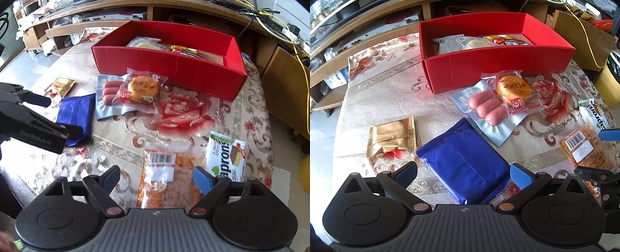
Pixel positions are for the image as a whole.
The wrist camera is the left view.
Query: How far does the white wafer pack at (225, 157) lie from the point of view of this shot?
Result: About 0.176 m.
Query: How far does the point at (220, 137) lie from the point of view of this shot?
Result: About 0.192 m.
Query: How far does the point at (190, 55) lie from the point of view of this shot?
Result: About 0.270 m.
Query: How far does the point at (59, 126) lie from the point of view of this shot?
Result: About 0.138 m.
